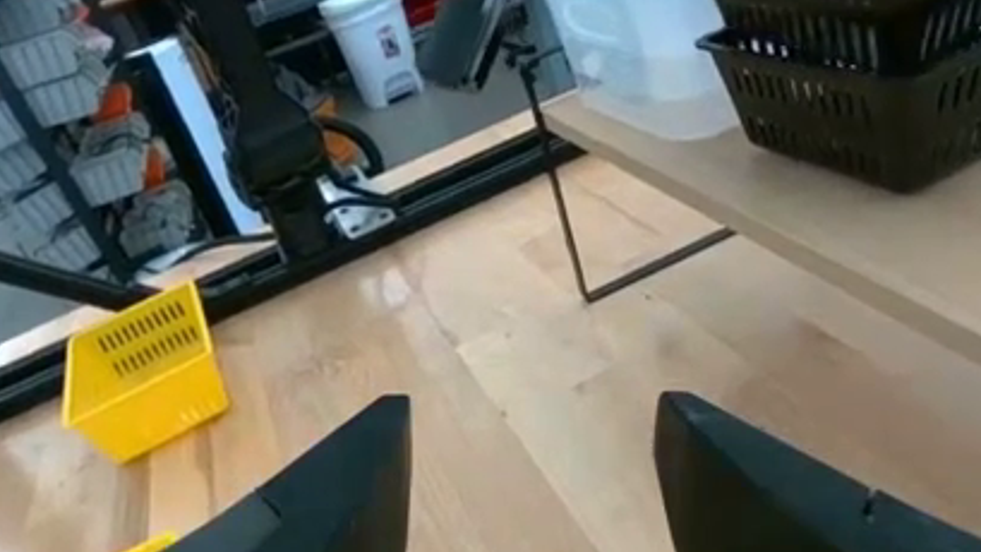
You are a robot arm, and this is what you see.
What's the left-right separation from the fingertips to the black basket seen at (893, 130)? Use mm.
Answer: 139mm to the right
